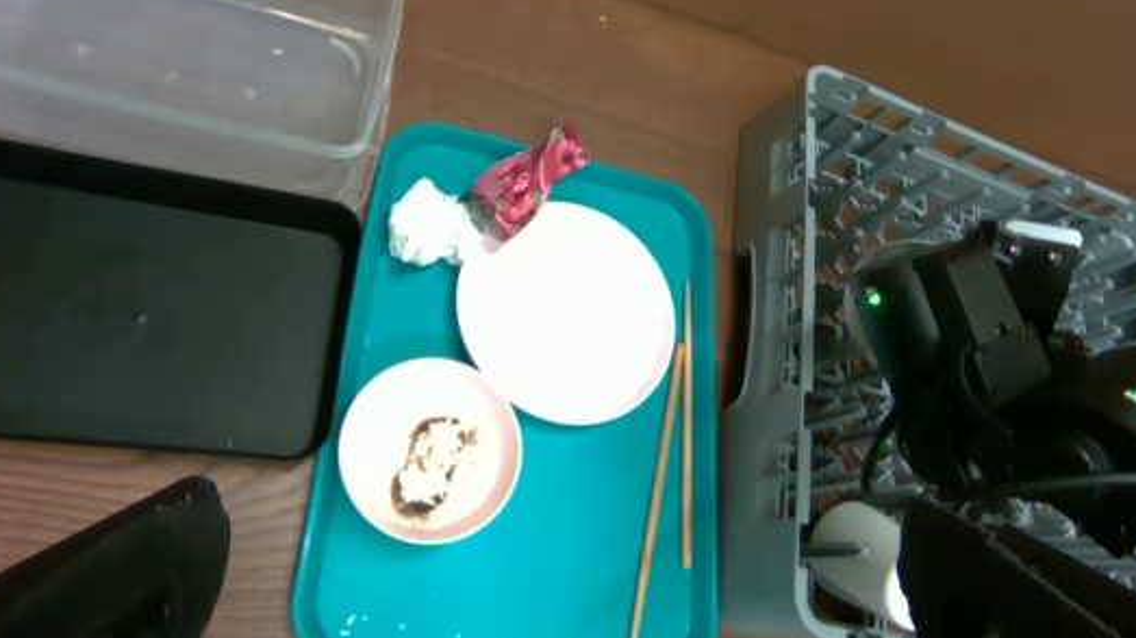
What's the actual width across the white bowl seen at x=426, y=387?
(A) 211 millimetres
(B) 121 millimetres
(B) 121 millimetres
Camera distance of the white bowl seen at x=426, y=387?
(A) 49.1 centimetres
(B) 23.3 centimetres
(A) 49.1 centimetres
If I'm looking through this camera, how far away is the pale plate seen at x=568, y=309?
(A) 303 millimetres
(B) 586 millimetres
(B) 586 millimetres
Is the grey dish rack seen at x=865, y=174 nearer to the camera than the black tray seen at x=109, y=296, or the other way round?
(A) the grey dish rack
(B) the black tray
(B) the black tray
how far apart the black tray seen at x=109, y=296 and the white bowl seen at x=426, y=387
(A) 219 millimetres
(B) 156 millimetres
(A) 219 millimetres
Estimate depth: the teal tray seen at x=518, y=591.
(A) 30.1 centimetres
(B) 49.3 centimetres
(B) 49.3 centimetres
